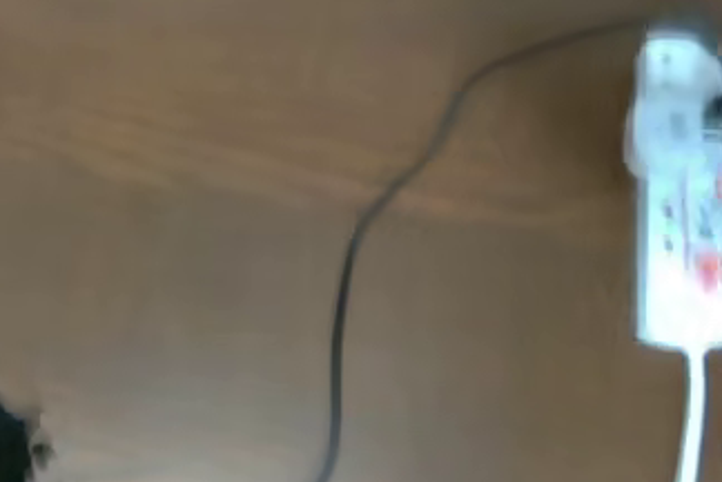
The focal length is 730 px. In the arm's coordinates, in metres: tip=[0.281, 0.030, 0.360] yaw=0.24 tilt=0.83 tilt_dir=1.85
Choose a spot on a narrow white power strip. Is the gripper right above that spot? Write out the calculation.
Narrow white power strip: at (685, 152)
Where the gripper would land: (380, 467)
Error right in the picture ≈ 0.182 m
Error up in the picture ≈ 0.174 m
Picture right, in the arm's axes = (cos(yaw), sin(yaw)) = (cos(0.24), sin(0.24)) = (0.971, 0.238)
Picture up, in the arm's axes = (-sin(yaw), cos(yaw)) = (-0.238, 0.971)
Move = error right · picture right + error up · picture up = 0.182 · (0.971, 0.238) + 0.174 · (-0.238, 0.971) = (0.135, 0.212) m
Goal = tip + move = (0.281, 0.030) + (0.135, 0.212) = (0.416, 0.242) m
Distance to move = √(0.135² + 0.212²) = 0.251 m
Lined up (within 0.02 m)? 0.251 ≥ 0.02, so no
